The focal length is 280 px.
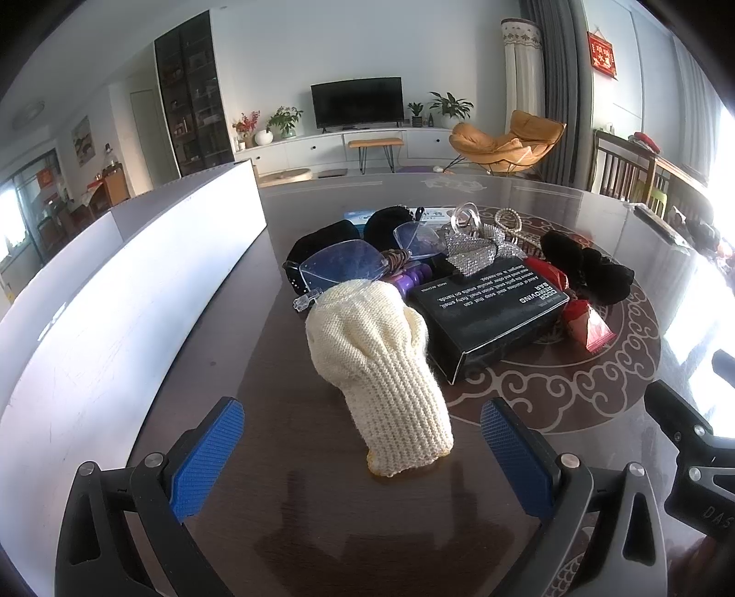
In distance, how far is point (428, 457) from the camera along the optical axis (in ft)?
0.36

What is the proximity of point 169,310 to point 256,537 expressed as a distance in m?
0.17

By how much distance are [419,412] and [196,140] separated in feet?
11.87

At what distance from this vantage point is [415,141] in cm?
228.1

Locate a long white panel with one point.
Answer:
(115, 294)

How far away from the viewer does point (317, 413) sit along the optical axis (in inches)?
6.27

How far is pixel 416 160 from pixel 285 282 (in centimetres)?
268.1

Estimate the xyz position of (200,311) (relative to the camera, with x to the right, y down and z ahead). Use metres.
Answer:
(-0.144, -0.007, 0.229)

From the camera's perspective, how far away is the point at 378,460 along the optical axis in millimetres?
115

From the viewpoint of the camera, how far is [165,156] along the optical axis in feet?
8.22

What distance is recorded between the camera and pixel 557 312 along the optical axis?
150 millimetres

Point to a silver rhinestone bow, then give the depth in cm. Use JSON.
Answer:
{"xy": [473, 250], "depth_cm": 17.0}

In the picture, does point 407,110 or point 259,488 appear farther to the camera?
point 407,110

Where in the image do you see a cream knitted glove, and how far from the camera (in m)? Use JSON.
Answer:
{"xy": [376, 362], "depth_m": 0.116}

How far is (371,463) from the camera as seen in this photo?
11.8cm

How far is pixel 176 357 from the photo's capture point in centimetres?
20.1

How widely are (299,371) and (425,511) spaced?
116 millimetres

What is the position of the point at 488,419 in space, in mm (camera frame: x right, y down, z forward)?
(52, 40, 101)

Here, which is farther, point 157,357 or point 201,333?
point 201,333

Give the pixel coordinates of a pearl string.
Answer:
(509, 218)
